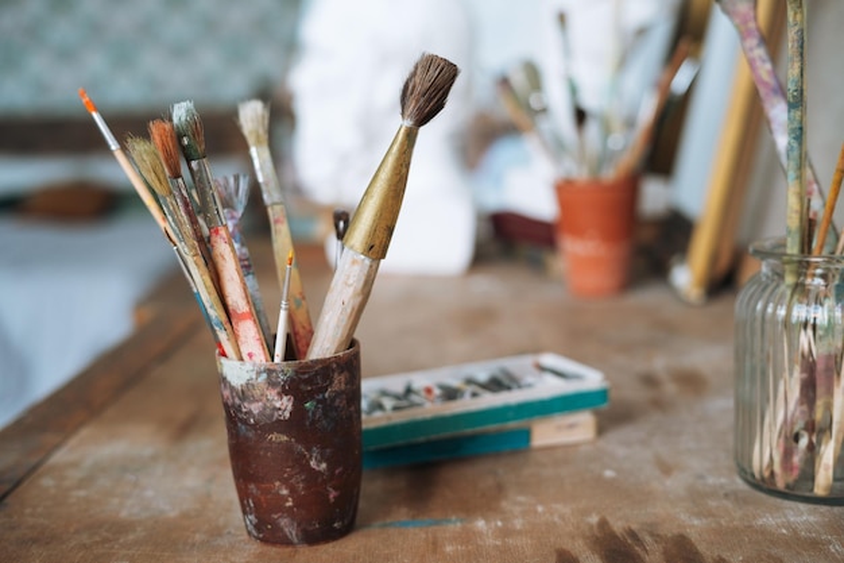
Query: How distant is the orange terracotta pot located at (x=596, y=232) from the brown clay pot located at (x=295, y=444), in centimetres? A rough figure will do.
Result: approx. 69 centimetres
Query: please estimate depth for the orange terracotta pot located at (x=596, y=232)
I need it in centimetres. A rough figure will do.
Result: approx. 137 centimetres
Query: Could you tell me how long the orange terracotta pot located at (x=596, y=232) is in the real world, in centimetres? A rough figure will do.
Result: approx. 12 centimetres
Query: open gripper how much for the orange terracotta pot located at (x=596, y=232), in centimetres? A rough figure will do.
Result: approx. 8 centimetres
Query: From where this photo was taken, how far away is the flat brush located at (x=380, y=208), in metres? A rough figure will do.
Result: approx. 0.71 metres
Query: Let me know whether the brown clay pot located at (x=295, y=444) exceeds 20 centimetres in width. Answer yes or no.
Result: no
